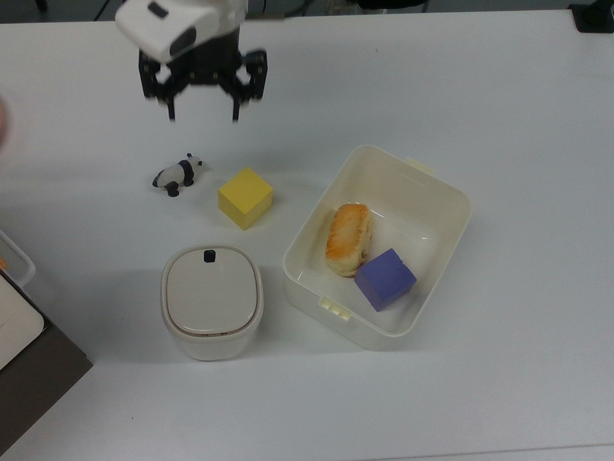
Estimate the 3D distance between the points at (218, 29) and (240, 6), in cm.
2.9
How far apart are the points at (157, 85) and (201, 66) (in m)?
0.096
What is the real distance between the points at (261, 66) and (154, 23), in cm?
15.6
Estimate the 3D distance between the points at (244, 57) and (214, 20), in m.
0.111
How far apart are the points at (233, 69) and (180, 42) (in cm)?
12.5
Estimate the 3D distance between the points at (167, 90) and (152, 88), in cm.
1.8
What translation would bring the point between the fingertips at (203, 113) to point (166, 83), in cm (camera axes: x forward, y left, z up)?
-4.6, 3.9, 2.5
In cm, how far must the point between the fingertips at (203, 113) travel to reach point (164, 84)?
6.7
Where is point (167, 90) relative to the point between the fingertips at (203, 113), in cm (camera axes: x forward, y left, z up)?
-5.9, 3.6, 1.4
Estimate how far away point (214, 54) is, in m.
0.578
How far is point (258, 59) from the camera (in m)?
0.633
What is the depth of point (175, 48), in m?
0.522
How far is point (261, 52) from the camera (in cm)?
63.8
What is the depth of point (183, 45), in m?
0.527
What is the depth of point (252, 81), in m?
0.654
